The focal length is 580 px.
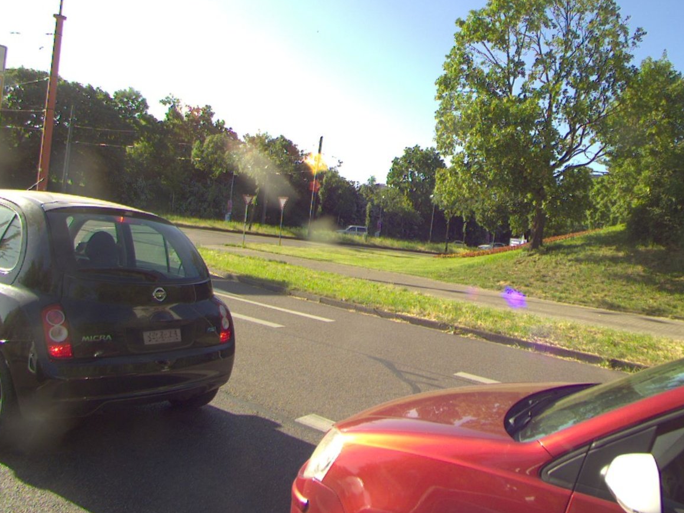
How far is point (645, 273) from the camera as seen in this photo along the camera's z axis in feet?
60.2

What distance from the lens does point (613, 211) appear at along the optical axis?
48812 mm

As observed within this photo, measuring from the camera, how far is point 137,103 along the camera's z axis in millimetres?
76411

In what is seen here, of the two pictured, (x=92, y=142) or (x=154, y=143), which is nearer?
(x=92, y=142)

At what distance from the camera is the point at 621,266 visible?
1930 cm

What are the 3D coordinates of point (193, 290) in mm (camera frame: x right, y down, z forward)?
(-1053, 237, 4269)

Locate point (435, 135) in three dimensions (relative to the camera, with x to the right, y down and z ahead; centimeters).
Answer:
(375, -463, 2280)

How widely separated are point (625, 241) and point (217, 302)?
20955 mm

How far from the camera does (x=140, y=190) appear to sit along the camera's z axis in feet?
238

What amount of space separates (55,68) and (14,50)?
9267 mm

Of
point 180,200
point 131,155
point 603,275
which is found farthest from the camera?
point 180,200

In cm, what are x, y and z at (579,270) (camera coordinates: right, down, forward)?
(844, 48, 2003)

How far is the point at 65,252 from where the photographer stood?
12.2 feet

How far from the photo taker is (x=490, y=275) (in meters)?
22.2

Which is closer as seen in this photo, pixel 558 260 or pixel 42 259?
pixel 42 259

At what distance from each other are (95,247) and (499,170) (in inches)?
723

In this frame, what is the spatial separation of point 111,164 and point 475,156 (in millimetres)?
55629

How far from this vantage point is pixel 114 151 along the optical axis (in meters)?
66.1

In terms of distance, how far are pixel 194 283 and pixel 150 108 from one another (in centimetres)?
7996

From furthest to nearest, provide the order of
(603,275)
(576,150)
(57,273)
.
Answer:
1. (576,150)
2. (603,275)
3. (57,273)

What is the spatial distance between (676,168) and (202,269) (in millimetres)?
19413

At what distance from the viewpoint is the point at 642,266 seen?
18930 mm

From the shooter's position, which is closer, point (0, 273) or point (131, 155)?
point (0, 273)
